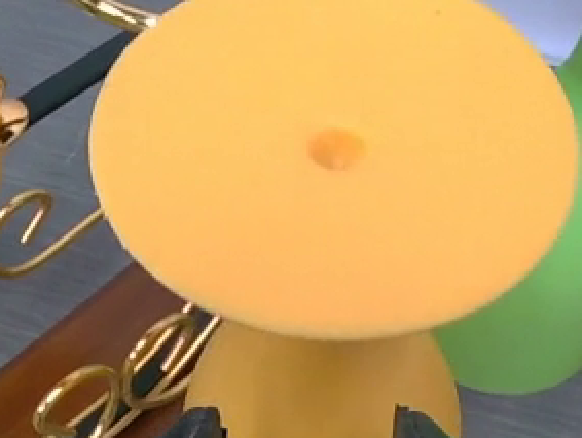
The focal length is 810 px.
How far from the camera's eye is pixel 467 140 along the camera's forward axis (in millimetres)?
132

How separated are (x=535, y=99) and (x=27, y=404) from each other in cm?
30.7

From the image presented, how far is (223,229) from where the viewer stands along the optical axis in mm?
120

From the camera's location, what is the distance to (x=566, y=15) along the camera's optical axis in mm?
550

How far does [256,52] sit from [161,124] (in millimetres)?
22

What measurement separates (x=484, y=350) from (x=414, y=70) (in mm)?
153

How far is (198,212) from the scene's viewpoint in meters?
0.121

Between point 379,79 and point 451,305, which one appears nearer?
point 451,305

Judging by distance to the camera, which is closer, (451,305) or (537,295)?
(451,305)

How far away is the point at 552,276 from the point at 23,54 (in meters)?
0.428

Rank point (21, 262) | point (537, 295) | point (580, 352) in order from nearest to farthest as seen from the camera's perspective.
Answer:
1. point (537, 295)
2. point (580, 352)
3. point (21, 262)

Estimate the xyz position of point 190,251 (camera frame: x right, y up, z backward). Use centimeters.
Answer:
(-1.4, -0.5, -11.7)

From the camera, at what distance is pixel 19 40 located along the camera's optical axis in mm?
571

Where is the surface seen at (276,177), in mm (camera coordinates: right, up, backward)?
(-2, 6, -126)

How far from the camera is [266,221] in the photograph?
0.399ft

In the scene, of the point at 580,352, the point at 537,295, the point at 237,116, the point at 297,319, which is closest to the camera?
the point at 297,319

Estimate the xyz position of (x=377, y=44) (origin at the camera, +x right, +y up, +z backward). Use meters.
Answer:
(0.015, 0.029, -0.143)

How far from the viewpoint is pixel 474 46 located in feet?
0.469

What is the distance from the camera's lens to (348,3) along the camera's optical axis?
5.78 inches

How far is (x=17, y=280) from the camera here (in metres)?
0.440

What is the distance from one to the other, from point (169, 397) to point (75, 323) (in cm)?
7.8

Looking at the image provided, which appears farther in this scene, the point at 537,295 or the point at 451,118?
the point at 537,295

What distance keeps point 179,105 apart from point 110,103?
0.035ft
